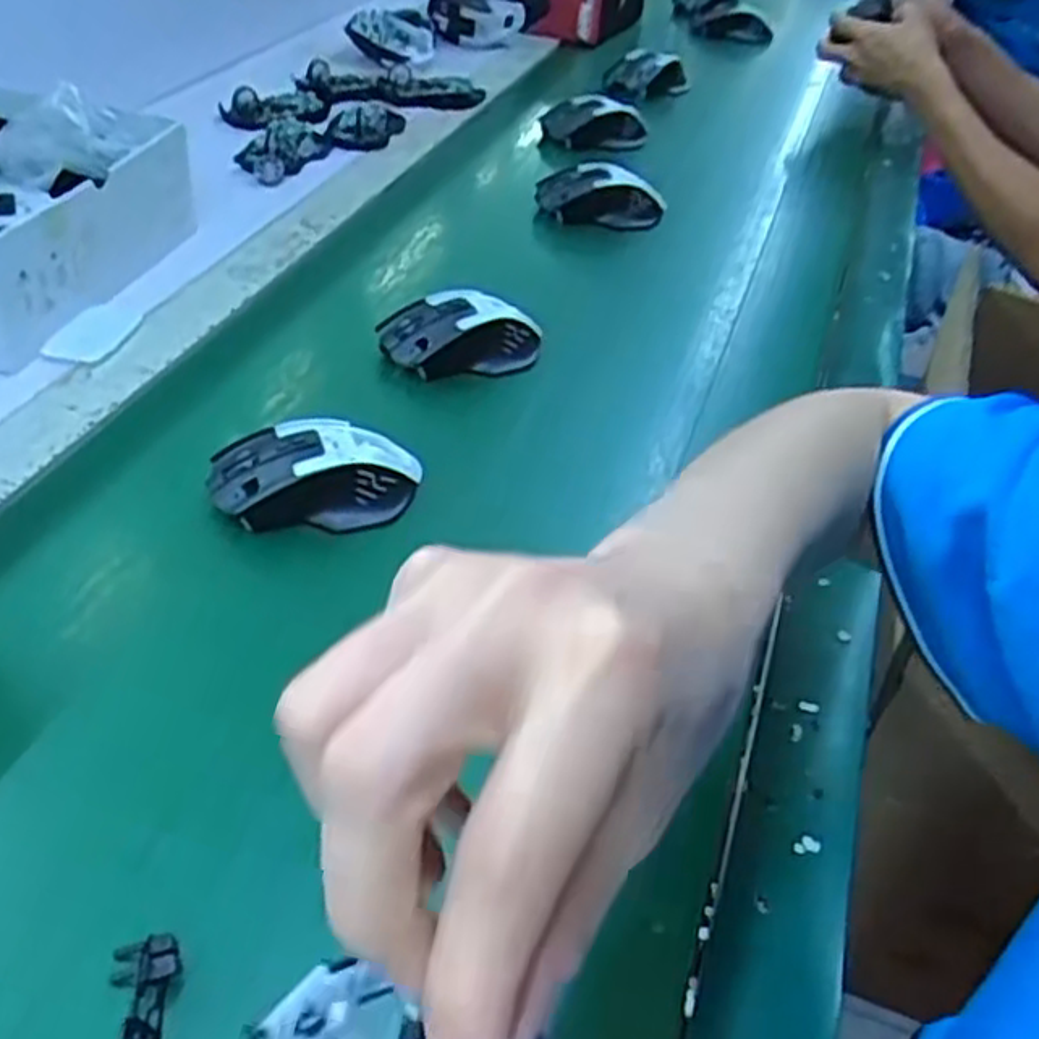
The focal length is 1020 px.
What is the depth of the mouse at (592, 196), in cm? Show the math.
Endpoints: (534, 192), (665, 205)
Physical size ≈ 10.7 cm
Size in the image = √((665 - 534)² + (205 - 192)²) = 132 px
Depth = focal length × physical size / size in the image = 1020 × 10.7 / 132 = 82.7 cm
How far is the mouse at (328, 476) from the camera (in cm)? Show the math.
Endpoints: (208, 473), (422, 477)
Physical size ≈ 11.6 cm
Size in the image = √((422 - 208)² + (477 - 473)²) = 214 px
Depth = focal length × physical size / size in the image = 1020 × 11.6 / 214 = 55.3 cm
